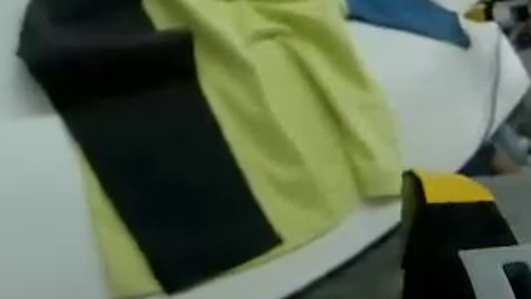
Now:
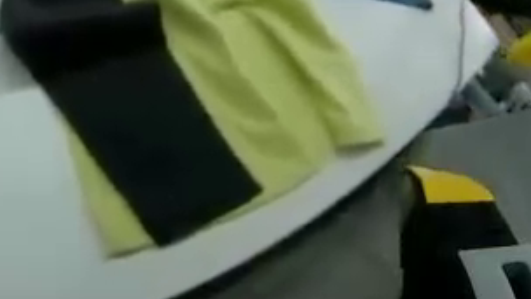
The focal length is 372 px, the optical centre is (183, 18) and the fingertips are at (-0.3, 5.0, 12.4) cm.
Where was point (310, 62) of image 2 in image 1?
[344, 102]
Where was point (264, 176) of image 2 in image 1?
[285, 227]
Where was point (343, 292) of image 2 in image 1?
out of view
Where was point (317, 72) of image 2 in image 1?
[350, 114]
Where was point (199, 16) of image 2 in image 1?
[234, 48]
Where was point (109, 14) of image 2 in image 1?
[139, 42]
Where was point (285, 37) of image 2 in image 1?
[321, 74]
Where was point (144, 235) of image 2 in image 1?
[152, 281]
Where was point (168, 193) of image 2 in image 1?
[182, 238]
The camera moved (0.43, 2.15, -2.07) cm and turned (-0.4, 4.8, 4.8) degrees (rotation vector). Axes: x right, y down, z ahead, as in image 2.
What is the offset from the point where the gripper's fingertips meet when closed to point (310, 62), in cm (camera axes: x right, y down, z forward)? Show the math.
Same point in image 1: (344, 102)
Lens distortion: too large to triangulate
Depth by eye ≈ 33.8 cm
Right of the camera ≈ 12.1 cm
Down from the camera ≈ 4.1 cm
From the fingertips = (right, down, depth) - fingertips = (12.1, 4.1, 33.8) - (-0.3, 5.0, 12.4) = (12.4, -0.9, 21.4) cm
Would the fingertips close on that exact spot? no
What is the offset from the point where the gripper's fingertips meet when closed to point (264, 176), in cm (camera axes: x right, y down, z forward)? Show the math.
Same point in image 1: (285, 227)
Lens distortion: too large to triangulate
Depth by eye ≈ 25.1 cm
Right of the camera ≈ 5.9 cm
Down from the camera ≈ 11.6 cm
From the fingertips = (right, down, depth) - fingertips = (5.9, 11.6, 25.1) - (-0.3, 5.0, 12.4) = (6.2, 6.6, 12.7) cm
Would the fingertips close on that exact spot? no
